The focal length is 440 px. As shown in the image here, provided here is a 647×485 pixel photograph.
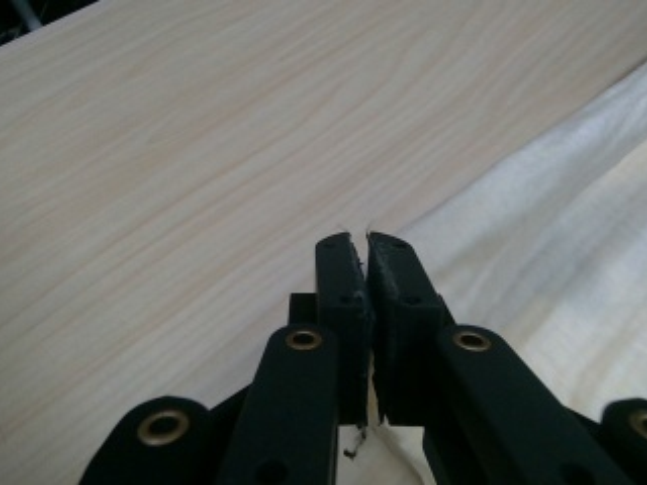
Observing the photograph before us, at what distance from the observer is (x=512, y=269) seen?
7.32 inches

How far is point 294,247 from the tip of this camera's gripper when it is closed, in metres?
0.091

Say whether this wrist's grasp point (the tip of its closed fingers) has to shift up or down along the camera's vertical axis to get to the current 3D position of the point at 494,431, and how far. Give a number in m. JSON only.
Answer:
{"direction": "down", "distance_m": 0.017}

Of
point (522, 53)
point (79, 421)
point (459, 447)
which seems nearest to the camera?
point (459, 447)

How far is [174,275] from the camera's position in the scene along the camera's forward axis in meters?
0.197

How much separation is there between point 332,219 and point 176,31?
0.208 metres

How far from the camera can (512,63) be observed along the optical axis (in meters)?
0.263

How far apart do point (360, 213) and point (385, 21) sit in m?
0.168

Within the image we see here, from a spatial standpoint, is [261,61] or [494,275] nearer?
[494,275]

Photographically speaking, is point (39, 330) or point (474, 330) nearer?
point (474, 330)

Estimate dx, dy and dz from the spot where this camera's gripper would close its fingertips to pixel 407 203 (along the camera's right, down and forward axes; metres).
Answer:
(0.030, -0.025, 0.097)

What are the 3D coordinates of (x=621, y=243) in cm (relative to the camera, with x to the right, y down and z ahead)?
(12.9, 0.0, 18.9)

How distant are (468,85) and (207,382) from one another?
21.3 centimetres

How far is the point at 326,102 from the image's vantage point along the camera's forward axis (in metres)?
0.256

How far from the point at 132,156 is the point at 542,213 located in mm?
214

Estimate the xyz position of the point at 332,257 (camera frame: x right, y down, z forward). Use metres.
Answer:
(0.002, 0.003, 0.094)

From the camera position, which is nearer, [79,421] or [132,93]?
[79,421]

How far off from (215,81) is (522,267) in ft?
0.687

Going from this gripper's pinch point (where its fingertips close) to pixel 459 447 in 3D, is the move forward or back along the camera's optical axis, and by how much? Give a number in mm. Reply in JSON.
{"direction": "back", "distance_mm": 47}

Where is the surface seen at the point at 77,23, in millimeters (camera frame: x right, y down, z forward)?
(-187, -168, 329)

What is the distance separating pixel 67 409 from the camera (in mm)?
167

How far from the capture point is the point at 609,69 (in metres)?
0.255

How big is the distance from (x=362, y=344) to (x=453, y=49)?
0.254 meters

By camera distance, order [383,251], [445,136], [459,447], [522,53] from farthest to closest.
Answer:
[522,53] > [445,136] > [383,251] > [459,447]

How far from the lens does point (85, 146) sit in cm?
25.0

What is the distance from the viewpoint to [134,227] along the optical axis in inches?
8.44

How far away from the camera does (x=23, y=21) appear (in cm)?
129.0
